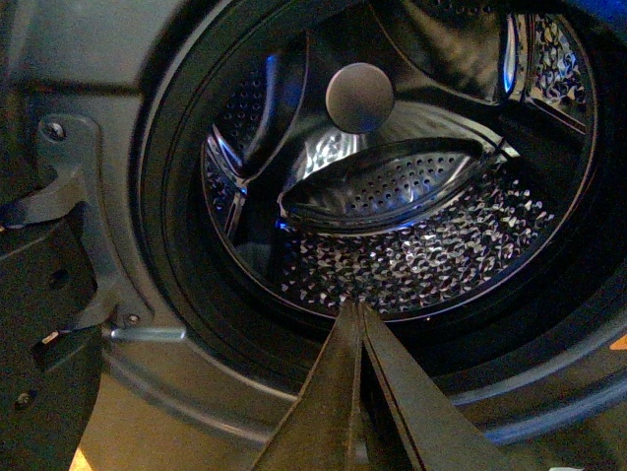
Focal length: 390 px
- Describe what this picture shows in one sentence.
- A pointed gripper faces the open door of a front-loading washing machine, whose shiny metal drum looks empty.
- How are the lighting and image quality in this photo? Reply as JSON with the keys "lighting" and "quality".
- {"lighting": "dim, with bright reflections on the metal", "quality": "somewhat grainy"}
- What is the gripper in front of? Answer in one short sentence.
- It is in front of an open front-loading washing machine.
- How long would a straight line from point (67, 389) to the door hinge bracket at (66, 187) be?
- Straight line: 13.0 centimetres.
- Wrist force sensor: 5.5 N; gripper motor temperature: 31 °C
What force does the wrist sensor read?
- 5.5 N
